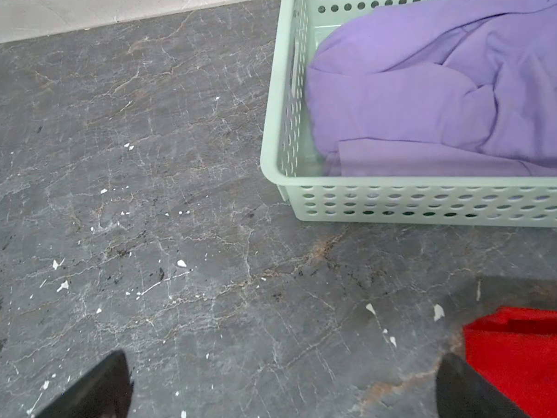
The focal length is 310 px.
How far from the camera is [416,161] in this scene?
0.245 m

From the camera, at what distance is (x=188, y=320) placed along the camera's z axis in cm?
25.6

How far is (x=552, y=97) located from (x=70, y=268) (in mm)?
441

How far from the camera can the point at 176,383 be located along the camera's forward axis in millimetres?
240

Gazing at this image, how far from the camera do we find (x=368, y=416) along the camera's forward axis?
210 mm

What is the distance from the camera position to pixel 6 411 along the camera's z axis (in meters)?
0.255

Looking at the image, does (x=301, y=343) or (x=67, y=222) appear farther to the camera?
(x=67, y=222)

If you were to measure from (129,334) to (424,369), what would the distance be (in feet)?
0.734

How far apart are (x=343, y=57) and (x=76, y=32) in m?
0.397

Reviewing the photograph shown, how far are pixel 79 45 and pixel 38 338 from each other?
0.362m

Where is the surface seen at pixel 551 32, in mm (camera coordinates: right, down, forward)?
(255, -154, 272)

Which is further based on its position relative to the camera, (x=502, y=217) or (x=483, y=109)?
(x=483, y=109)

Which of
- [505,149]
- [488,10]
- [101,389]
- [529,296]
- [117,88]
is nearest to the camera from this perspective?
[101,389]

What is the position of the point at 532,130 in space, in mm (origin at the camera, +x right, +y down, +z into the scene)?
(207, -60, 243)

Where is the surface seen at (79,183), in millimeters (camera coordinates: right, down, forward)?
(-210, -27, 334)

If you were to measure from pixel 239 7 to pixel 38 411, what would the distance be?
44.7cm

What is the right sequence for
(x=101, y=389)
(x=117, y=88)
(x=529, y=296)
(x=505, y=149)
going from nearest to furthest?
(x=101, y=389) < (x=529, y=296) < (x=505, y=149) < (x=117, y=88)

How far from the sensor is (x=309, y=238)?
26.2 cm

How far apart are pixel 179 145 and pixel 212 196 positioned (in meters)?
0.074

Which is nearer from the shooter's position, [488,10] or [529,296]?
[529,296]

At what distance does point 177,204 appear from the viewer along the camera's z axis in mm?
300

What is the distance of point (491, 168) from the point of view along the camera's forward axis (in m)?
0.234

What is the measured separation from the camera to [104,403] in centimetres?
8.4
